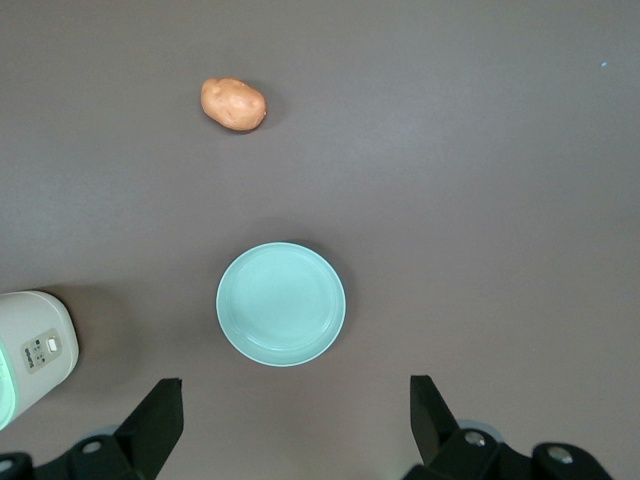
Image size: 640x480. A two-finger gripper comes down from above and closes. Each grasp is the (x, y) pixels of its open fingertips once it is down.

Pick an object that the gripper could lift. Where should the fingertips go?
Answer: [[220, 131], [248, 78]]

